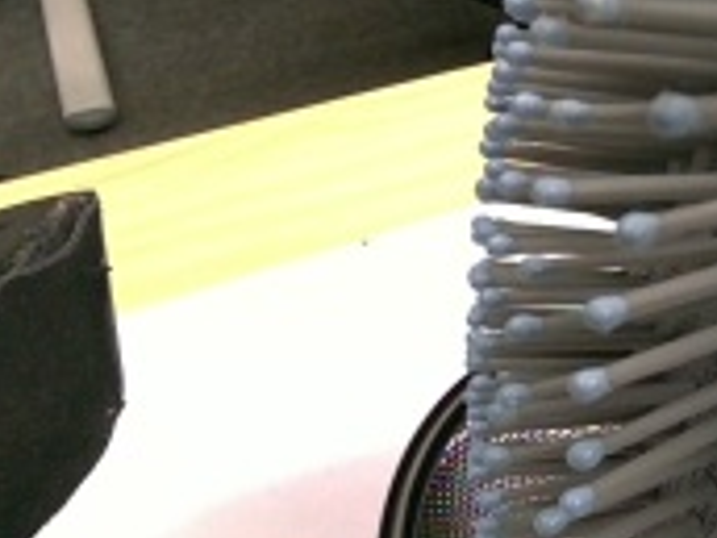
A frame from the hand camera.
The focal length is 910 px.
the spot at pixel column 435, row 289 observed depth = 29.7 centimeters
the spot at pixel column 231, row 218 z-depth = 34.6 centimeters
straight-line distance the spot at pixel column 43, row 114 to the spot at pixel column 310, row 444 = 120.6 centimeters
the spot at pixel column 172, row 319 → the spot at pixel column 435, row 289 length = 8.2 centimeters
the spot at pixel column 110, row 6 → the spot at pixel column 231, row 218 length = 130.7 centimeters
